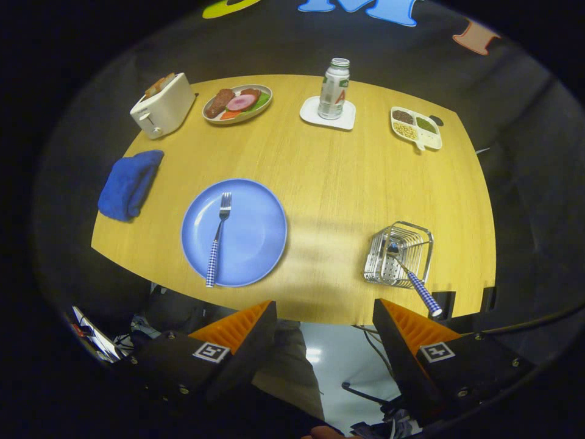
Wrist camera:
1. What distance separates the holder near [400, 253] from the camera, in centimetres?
14.5 cm.
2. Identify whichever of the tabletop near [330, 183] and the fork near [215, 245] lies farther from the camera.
The tabletop.
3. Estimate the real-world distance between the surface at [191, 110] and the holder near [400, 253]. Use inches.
13.3 in.
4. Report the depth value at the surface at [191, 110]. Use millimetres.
224 mm.
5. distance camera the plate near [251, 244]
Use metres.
0.157 m.
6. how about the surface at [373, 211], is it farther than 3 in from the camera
Yes.
